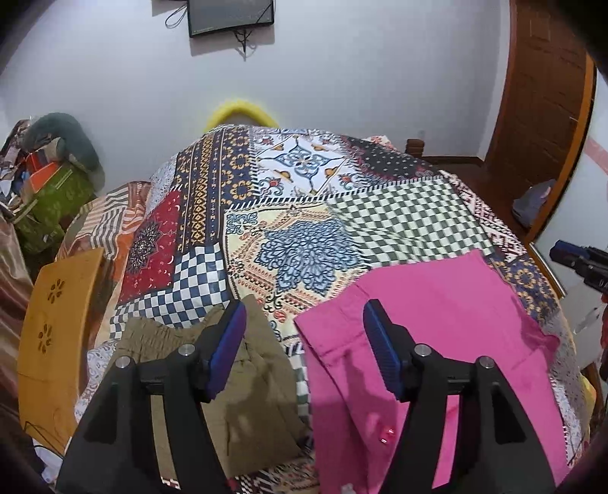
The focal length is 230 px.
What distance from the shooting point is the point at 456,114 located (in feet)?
4.40

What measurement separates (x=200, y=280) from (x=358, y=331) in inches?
8.27

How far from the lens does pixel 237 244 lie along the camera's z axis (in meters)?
0.31

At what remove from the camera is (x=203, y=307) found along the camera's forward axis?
281 millimetres

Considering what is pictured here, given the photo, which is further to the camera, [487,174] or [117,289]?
[487,174]

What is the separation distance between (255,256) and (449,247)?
301mm

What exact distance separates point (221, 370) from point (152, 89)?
51.98 inches

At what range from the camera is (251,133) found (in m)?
0.48

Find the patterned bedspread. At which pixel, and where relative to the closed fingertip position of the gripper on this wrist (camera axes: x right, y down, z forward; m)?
(304, 213), offset (-0.001, -0.085, 0.242)

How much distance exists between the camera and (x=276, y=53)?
864 mm

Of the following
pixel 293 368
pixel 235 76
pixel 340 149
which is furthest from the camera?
pixel 235 76

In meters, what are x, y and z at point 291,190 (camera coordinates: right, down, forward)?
(-0.024, -0.094, 0.402)

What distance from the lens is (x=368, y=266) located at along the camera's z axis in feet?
0.87

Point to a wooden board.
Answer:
[57, 331]

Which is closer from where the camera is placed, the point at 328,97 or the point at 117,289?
the point at 117,289

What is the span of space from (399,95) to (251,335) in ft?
5.10

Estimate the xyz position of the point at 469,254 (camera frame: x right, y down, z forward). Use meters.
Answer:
(0.266, 0.015, 0.310)

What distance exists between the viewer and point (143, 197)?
1.922 ft

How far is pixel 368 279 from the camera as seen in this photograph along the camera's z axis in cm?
24.5
